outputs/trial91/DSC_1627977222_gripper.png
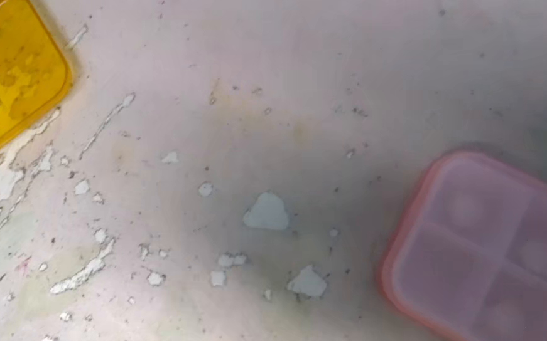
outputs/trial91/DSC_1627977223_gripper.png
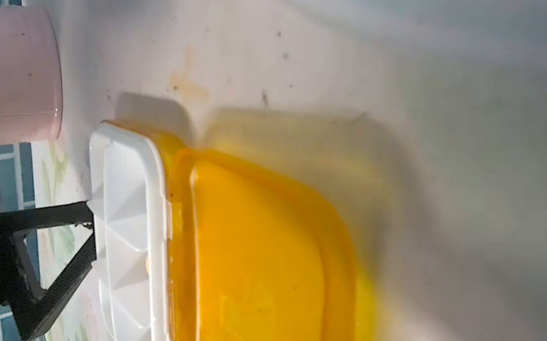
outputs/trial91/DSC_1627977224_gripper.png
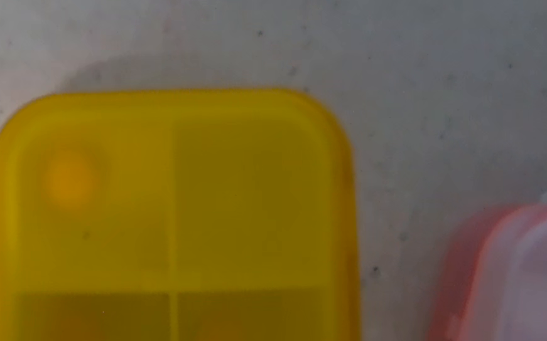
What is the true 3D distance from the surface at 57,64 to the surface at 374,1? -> 7.7 cm
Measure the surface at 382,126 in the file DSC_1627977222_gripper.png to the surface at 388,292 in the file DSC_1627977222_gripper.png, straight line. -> 7.3 cm
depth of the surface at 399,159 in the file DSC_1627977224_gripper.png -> 11.4 cm
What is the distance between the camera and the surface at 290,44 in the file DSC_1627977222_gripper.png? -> 22.7 cm
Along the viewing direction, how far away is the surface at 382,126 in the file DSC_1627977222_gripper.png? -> 22.5 cm
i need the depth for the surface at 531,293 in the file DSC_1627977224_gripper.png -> 10.4 cm
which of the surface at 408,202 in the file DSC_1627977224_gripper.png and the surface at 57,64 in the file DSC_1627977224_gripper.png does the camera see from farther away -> The surface at 408,202 in the file DSC_1627977224_gripper.png
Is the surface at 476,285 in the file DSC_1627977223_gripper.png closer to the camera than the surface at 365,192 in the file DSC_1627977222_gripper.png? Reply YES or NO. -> YES
